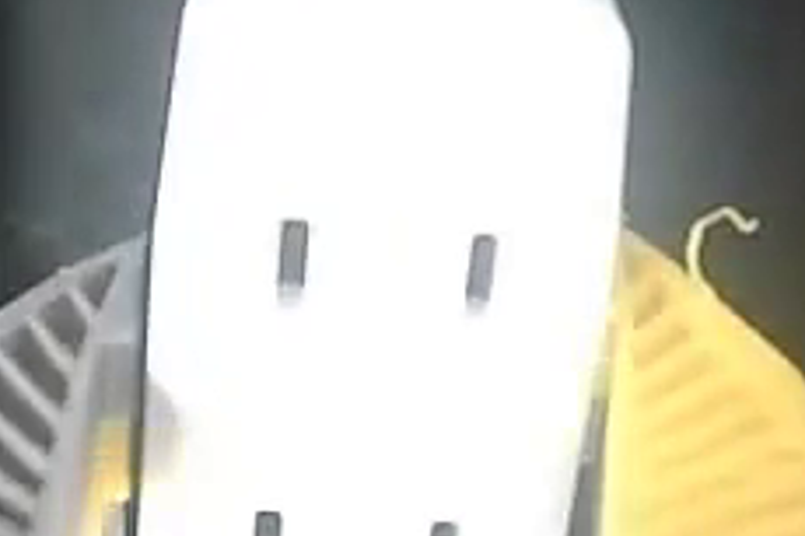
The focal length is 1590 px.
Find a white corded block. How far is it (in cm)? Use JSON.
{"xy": [397, 106], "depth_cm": 11.3}
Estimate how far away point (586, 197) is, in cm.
11.5
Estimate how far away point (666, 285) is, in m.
0.12
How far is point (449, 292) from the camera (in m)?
0.12
